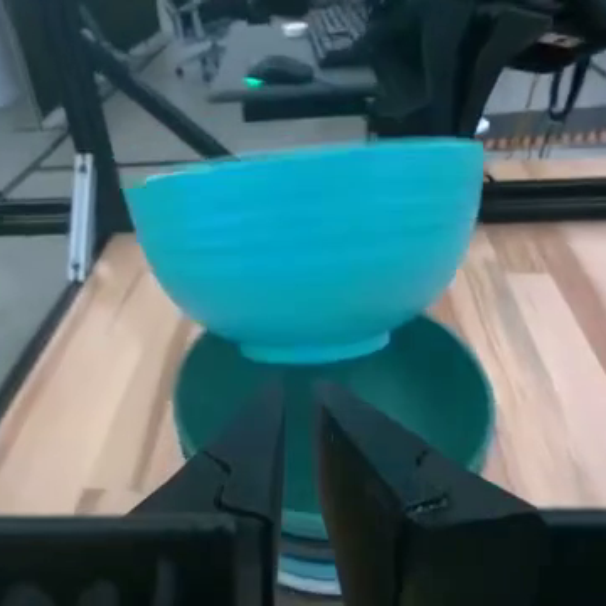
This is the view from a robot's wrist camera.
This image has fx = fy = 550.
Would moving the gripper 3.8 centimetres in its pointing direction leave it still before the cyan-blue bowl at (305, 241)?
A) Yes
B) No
A
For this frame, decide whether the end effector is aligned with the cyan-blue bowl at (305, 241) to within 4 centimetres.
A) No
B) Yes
B
